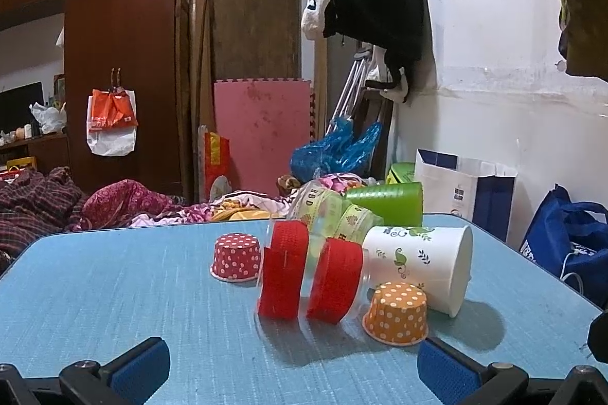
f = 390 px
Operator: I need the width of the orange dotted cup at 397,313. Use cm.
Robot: Around 4.4 centimetres, I'd say.
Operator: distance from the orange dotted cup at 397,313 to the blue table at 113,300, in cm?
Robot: Roughly 22.6 centimetres in a straight line.
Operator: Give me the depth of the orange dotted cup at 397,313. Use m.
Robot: Estimated at 0.253 metres.
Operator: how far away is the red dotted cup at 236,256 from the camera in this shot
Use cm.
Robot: Roughly 33.1 centimetres.
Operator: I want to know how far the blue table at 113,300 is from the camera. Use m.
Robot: 0.298 metres or so.
